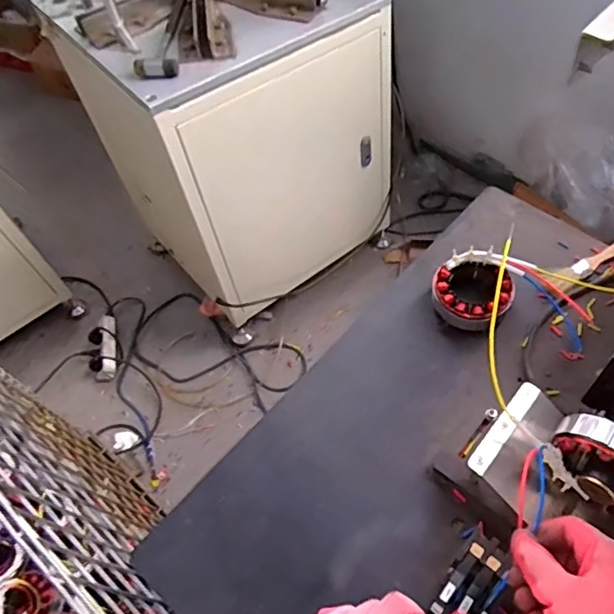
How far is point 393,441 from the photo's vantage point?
1.805 feet

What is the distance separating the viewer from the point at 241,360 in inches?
60.10

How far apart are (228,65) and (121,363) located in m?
0.89

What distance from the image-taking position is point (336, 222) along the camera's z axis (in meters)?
1.46

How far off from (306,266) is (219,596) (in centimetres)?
106.4

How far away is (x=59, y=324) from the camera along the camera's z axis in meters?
1.70

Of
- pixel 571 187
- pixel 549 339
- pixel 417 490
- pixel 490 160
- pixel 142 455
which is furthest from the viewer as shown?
pixel 490 160

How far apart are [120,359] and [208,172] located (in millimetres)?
681

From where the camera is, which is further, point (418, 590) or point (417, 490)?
point (417, 490)

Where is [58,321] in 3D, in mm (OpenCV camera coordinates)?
(-693, 41, 1682)

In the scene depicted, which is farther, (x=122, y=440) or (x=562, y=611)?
(x=122, y=440)

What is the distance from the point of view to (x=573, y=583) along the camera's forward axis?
32.8cm

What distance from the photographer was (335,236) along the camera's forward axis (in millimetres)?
1491

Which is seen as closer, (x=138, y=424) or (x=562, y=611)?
(x=562, y=611)

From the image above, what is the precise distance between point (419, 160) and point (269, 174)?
718mm

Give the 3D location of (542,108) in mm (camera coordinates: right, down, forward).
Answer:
(554, -466, 1251)

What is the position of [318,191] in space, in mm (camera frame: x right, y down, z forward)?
(33, -280, 1362)

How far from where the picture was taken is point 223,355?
5.143 feet

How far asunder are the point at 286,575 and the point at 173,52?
0.91 metres

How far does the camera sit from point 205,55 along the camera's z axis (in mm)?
1013

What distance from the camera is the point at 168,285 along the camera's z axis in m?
1.86

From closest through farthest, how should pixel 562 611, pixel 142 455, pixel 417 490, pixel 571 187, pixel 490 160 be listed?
pixel 562 611
pixel 417 490
pixel 571 187
pixel 142 455
pixel 490 160

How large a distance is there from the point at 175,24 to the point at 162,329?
835 mm
